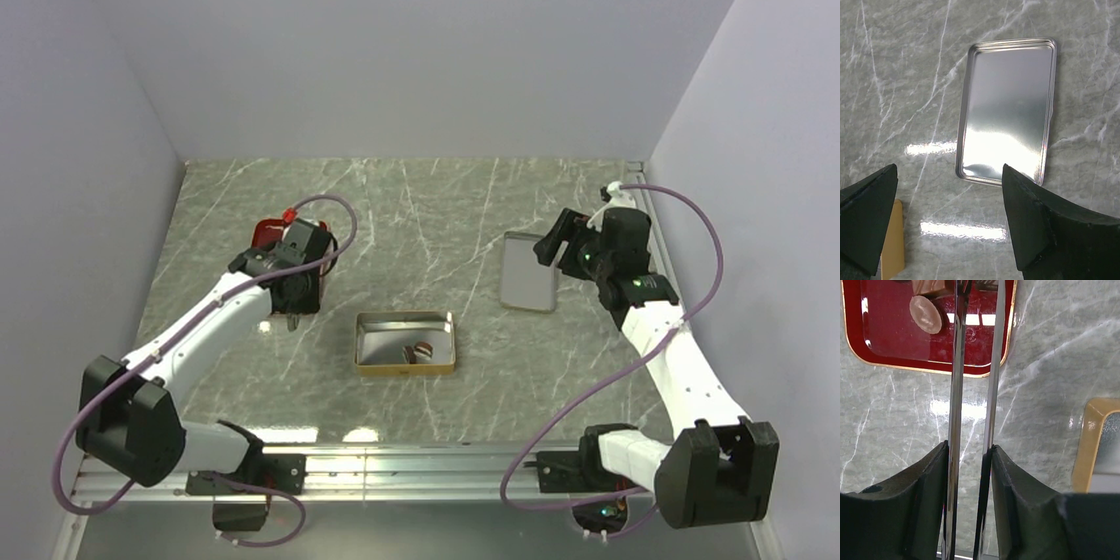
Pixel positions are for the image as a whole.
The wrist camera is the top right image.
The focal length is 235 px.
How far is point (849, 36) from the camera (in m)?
0.46
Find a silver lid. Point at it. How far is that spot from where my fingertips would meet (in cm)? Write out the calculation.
Where the fingertips would meet: pixel (948, 170), depth ≈ 14.9 cm
Silver lid: pixel (1008, 110), depth ≈ 31.5 cm
Ahead = object depth - fingertip depth = 31.5 - 14.9 = 16.6 cm
Right of the fingertips ≈ 7.6 cm
Down from the fingertips ≈ -6.0 cm
Total distance = √(ahead² + right² + down²) = √(16.6² + 7.6² + (-6.0)²) = 19.2 cm
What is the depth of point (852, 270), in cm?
8.6
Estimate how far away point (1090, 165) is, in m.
0.27
